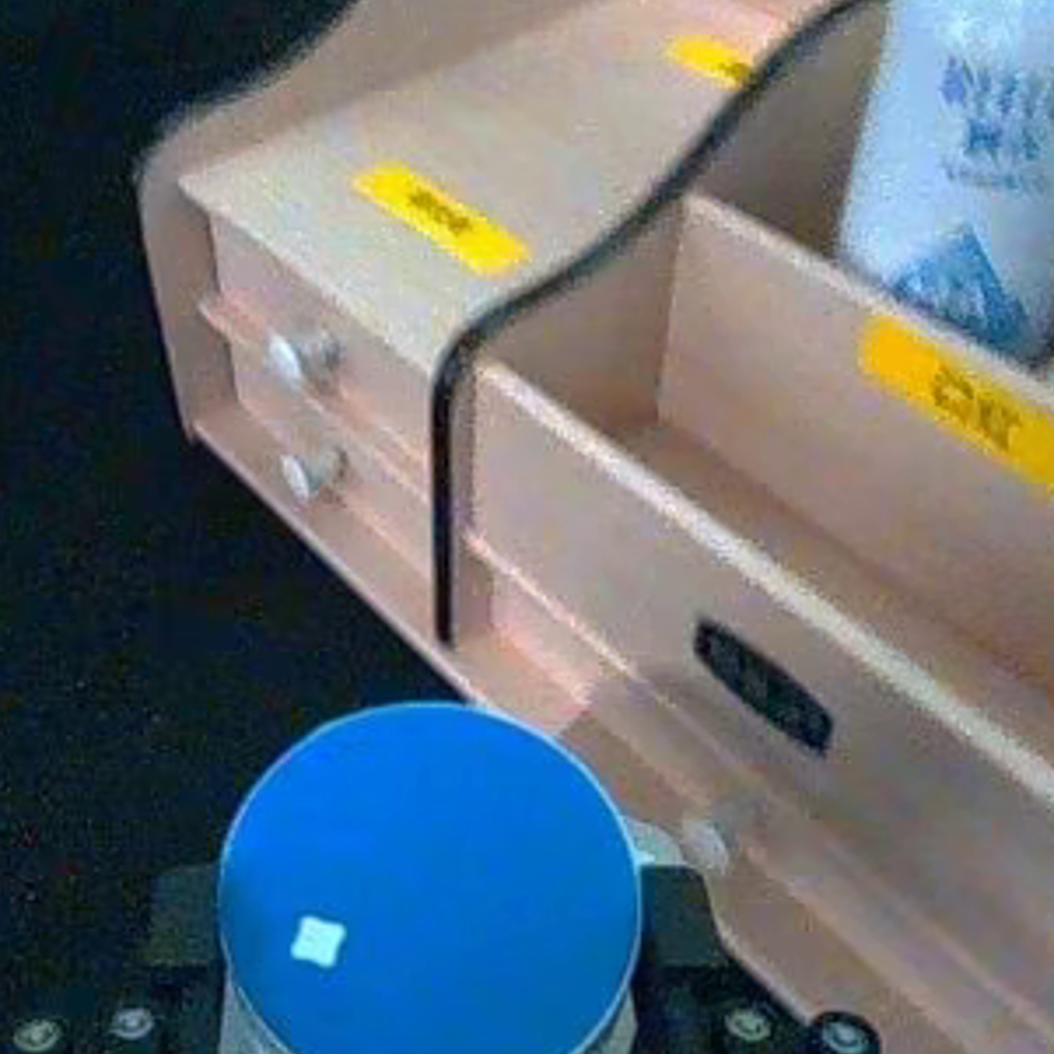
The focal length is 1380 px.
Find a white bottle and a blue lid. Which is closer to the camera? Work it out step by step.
White bottle: at (1031, 1), depth ~ 21.9 cm
Blue lid: at (495, 947), depth ~ 14.8 cm
Compare the depths: 14.8 < 21.9
Closer: blue lid
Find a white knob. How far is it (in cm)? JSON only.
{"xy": [309, 351], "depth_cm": 31.7}
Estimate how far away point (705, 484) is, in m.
0.306
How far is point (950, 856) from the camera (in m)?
0.218
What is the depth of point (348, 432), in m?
0.328
